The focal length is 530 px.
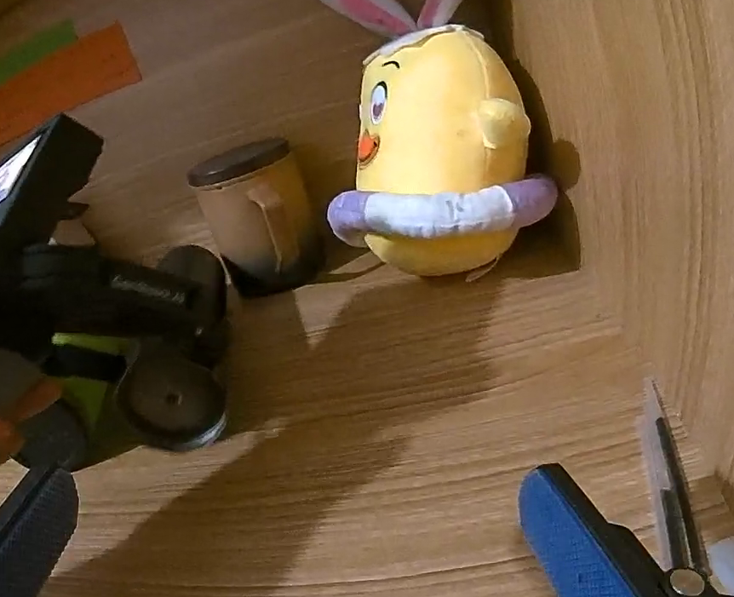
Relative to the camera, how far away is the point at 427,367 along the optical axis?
0.998 ft

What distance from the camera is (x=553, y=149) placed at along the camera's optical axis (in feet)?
1.12

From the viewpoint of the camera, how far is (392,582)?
183 mm

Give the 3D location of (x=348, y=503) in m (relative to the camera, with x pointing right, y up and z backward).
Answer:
(-0.007, -0.092, -0.225)

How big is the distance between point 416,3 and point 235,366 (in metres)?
0.34

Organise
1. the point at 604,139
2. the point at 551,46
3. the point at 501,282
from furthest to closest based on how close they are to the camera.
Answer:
the point at 501,282 → the point at 551,46 → the point at 604,139

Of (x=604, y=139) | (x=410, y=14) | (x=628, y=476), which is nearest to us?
(x=628, y=476)

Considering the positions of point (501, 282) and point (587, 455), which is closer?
point (587, 455)

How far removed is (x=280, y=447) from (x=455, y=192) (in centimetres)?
18.2

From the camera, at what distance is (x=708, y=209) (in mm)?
161

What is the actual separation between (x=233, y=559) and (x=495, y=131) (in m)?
0.26

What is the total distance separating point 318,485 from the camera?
0.785 ft

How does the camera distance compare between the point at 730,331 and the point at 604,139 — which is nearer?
the point at 730,331

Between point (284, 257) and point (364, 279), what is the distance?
6.7 cm

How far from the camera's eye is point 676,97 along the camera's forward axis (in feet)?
0.53

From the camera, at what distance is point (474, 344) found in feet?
1.02

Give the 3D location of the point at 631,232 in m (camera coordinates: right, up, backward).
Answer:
(0.136, 0.034, -0.244)

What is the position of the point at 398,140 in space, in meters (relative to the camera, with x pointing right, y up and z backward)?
(0.022, 0.100, -0.326)

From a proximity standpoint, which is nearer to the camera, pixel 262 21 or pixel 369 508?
pixel 369 508

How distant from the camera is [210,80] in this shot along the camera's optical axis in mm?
442

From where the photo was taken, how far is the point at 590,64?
234 millimetres

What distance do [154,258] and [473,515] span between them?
437mm

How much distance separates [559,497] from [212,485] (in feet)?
0.68
